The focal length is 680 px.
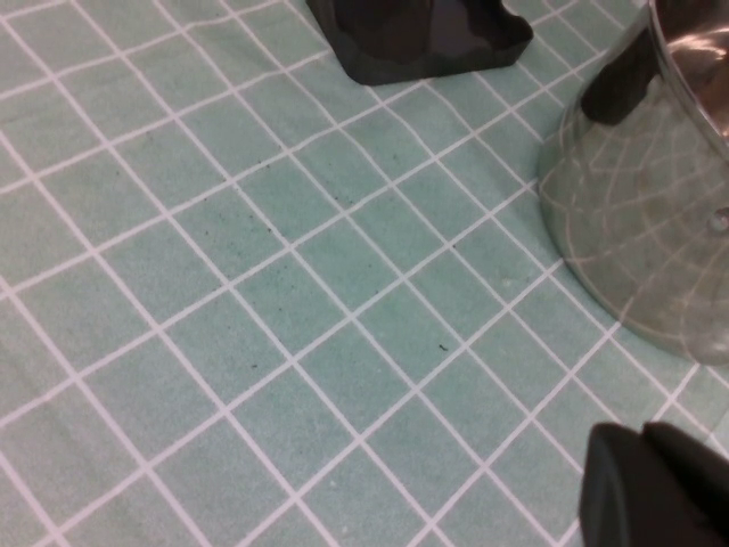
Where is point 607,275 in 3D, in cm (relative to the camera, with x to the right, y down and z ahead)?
(13.8, -0.9, 38.1)

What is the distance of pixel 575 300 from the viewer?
0.395m

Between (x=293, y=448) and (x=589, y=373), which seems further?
(x=589, y=373)

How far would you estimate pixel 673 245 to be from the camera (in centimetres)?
34.2

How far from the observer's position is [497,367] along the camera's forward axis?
1.162ft

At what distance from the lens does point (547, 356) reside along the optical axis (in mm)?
368

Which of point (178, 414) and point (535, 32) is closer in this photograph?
point (178, 414)

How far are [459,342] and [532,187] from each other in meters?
0.130

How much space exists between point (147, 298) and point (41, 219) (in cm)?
6.0

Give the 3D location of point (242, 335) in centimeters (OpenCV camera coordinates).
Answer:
(-5.4, 2.0, 31.7)

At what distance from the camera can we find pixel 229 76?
392 mm

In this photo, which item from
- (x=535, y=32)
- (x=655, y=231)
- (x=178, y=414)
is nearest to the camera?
(x=178, y=414)

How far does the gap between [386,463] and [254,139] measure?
7.39 inches

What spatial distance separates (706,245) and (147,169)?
275mm

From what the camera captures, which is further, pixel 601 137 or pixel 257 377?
pixel 601 137

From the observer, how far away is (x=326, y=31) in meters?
0.431

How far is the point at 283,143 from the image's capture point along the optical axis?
381 millimetres

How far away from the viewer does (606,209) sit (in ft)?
1.203

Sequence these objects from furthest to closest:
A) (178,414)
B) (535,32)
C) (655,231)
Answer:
(535,32), (655,231), (178,414)

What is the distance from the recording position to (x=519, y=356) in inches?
14.28

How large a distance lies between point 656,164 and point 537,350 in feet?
0.362

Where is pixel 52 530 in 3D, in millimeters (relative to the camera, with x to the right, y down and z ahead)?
(-113, 88, 255)

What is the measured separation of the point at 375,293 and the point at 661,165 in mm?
151
